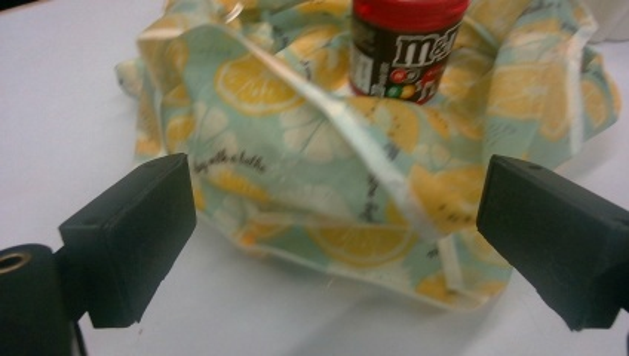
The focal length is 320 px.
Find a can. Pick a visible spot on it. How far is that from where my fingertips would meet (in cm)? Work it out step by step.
Where the fingertips would meet: pixel (343, 183), depth: about 11.2 cm
Can: pixel (405, 30), depth: about 16.8 cm
Ahead = object depth - fingertip depth = 16.8 - 11.2 = 5.6 cm
Right of the fingertips: about 3.8 cm
Down from the fingertips: about -7.9 cm
Straight-line distance = sqrt(ahead^2 + right^2 + down^2) = sqrt(5.6^2 + 3.8^2 + (-7.9)^2) = 10.4 cm
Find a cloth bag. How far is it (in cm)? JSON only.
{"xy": [338, 175], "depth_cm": 13.2}
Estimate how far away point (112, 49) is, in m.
0.280
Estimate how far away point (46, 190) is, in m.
0.199
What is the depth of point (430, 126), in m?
0.183
